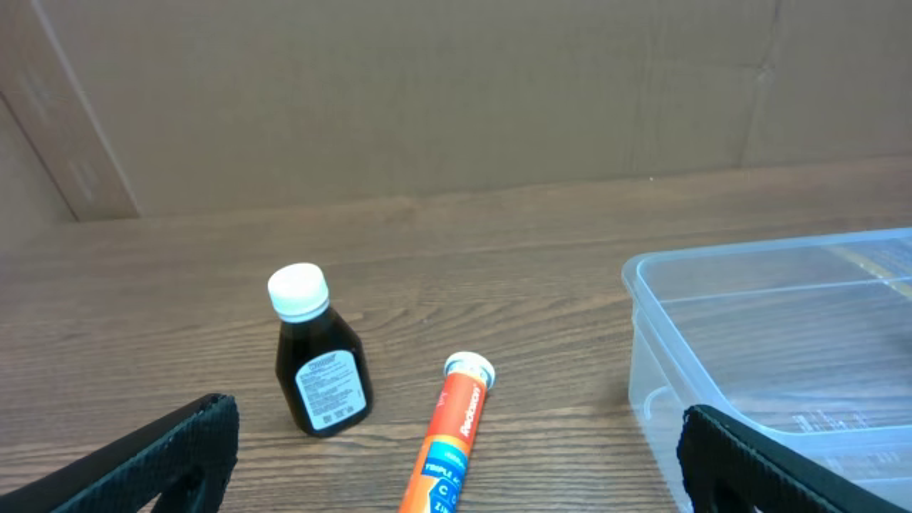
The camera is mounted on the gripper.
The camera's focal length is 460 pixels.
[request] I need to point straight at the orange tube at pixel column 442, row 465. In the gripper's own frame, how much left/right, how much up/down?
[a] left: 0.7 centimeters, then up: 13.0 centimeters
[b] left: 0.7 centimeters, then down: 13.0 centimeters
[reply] [b]
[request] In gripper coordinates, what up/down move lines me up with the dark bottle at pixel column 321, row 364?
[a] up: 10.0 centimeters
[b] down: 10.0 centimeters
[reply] [b]
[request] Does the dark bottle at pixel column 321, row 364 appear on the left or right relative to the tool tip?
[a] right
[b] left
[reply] [b]
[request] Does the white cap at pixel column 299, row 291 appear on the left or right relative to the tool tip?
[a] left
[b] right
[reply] [a]
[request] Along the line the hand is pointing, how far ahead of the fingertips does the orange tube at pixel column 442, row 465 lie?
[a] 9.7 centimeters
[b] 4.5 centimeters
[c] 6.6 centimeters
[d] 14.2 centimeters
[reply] [a]
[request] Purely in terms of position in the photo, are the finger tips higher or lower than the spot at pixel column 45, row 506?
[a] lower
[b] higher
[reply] [b]
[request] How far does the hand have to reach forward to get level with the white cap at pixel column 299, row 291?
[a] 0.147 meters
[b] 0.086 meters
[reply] [a]
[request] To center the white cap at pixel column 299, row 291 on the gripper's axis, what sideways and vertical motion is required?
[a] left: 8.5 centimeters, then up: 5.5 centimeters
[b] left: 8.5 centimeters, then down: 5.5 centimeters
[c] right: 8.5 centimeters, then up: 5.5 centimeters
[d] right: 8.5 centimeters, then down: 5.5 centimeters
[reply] [b]
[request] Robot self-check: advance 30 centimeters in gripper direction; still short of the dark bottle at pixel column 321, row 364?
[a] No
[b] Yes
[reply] [a]
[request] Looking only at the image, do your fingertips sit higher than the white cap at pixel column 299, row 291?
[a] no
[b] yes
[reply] [a]
